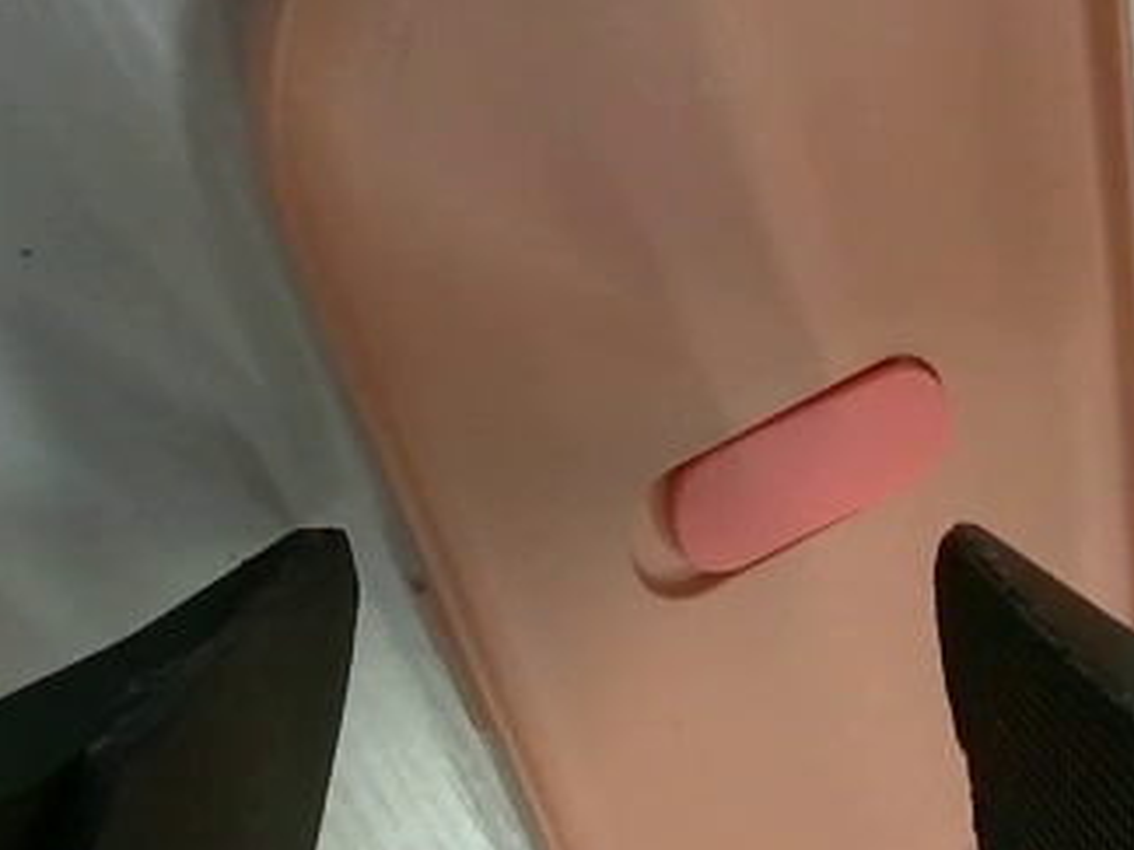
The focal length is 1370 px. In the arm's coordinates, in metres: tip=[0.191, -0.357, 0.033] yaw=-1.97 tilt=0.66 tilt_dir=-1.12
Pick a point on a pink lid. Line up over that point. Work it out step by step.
Pink lid: at (694, 103)
Where the gripper would land: (557, 489)
Gap right in the picture: about 0.018 m
Gap up in the picture: about 0.045 m
Picture right, in the arm's axes = (cos(yaw), sin(yaw)) = (cos(-1.97), sin(-1.97)) = (-0.389, -0.921)
Picture up, in the arm's axes = (-sin(yaw), cos(yaw)) = (0.921, -0.389)
Move = gap right * picture right + gap up * picture up = 0.018 * (-0.389, -0.921) + 0.045 * (0.921, -0.389) = (0.034, -0.034) m
Goal = tip + move = (0.191, -0.357) + (0.034, -0.034) = (0.225, -0.391) m
Length of the move = sqrt(0.034^2 + (-0.034)^2) = 0.048 m
Lined up already (within 0.02 m)? 0.048 >= 0.02, so no
